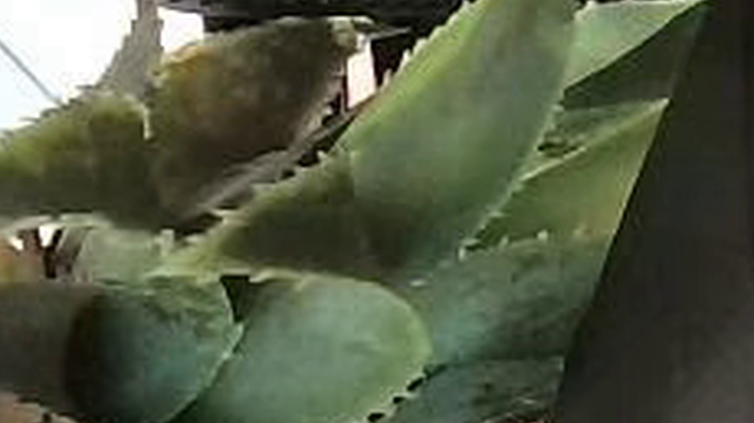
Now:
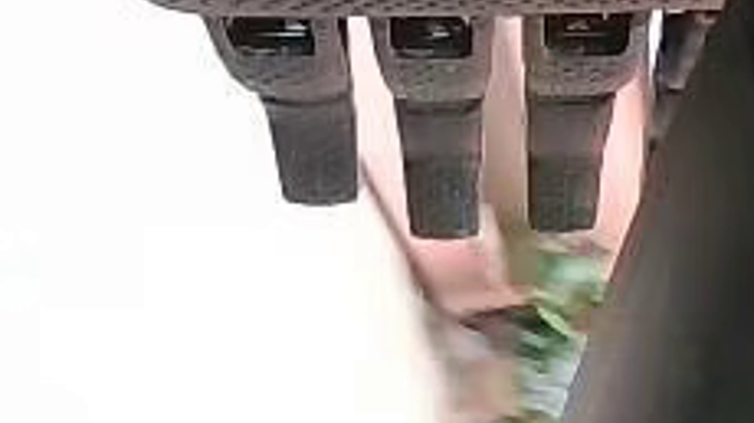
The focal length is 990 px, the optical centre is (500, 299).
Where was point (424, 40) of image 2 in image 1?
moved
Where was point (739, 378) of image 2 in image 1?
on the gripper
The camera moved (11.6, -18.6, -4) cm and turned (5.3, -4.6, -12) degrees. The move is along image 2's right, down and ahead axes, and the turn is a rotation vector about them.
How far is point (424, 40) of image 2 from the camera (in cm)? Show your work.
Match in image 1: it moved, so can't triangulate
Depth ≈ 13.7 cm
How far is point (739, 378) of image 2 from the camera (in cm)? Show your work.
Match in image 1: it moves with the camera, so can't triangulate
Depth ≈ 5.7 cm
